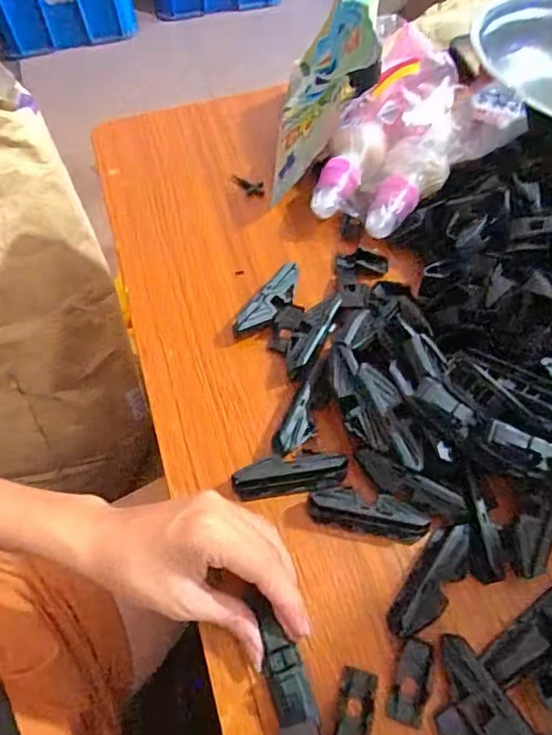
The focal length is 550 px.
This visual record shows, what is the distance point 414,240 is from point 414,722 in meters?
0.318

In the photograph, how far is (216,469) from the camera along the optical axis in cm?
35.4

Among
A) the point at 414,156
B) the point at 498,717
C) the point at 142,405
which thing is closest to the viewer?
the point at 498,717

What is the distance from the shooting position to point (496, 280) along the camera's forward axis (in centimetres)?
38.2

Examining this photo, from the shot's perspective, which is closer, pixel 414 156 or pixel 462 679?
pixel 462 679

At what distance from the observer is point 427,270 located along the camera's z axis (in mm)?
405

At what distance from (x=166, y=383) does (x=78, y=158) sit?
132.5cm

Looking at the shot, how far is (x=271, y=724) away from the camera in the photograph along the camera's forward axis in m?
0.290

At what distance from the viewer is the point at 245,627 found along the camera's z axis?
292 millimetres

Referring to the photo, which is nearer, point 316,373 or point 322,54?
point 316,373

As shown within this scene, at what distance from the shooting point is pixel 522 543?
0.316m

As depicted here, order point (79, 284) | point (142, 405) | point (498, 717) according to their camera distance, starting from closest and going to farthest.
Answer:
point (498, 717) < point (79, 284) < point (142, 405)

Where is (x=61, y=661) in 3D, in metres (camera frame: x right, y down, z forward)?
(-0.158, 0.216, 0.404)

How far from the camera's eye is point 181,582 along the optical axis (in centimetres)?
28.5

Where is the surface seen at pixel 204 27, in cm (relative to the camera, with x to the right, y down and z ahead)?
(-22.7, -107.4, 172.6)

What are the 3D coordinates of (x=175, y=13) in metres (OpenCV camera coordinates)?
(-0.327, -1.156, 1.786)

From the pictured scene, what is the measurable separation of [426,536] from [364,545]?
0.123ft

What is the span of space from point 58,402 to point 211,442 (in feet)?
1.687

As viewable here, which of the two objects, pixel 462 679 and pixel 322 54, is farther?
pixel 322 54

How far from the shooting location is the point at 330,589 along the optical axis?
32.4 centimetres

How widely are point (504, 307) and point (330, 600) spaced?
21.8 centimetres

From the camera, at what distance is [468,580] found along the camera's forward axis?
32.0 cm

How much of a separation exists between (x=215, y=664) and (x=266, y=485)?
4.05 inches
